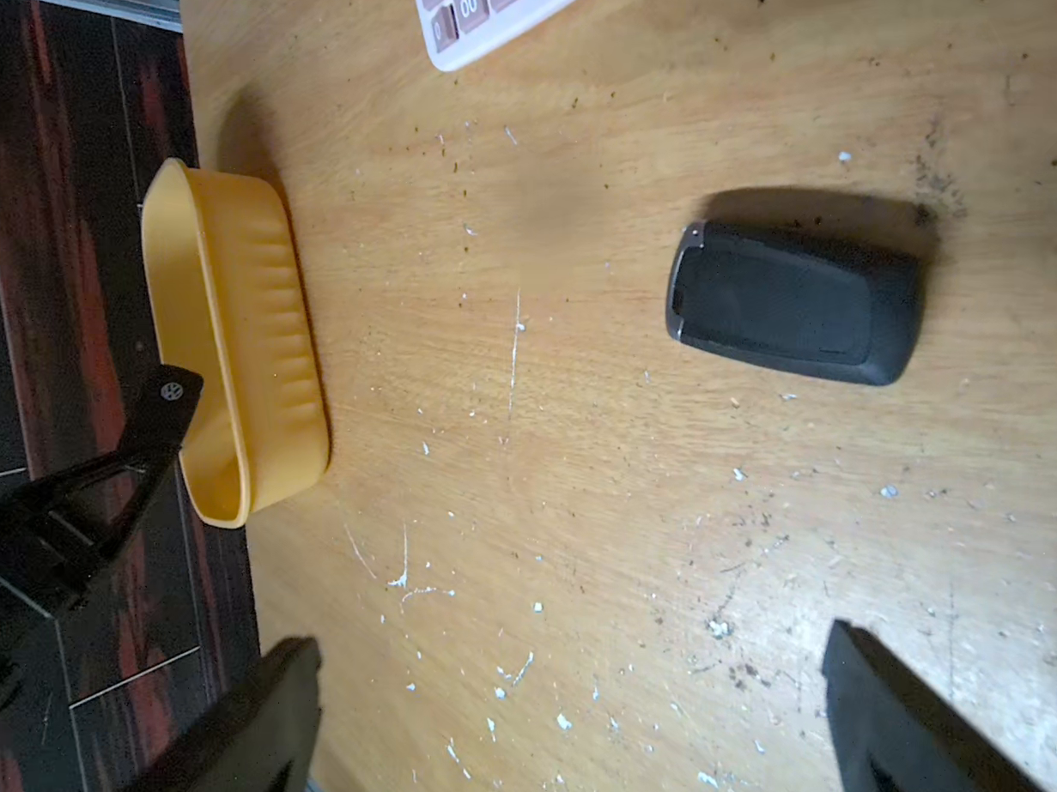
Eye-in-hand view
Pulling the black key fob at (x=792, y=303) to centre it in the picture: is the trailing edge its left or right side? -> right
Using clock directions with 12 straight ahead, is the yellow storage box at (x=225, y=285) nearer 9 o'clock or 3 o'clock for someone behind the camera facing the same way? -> 9 o'clock
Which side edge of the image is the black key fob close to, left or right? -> right
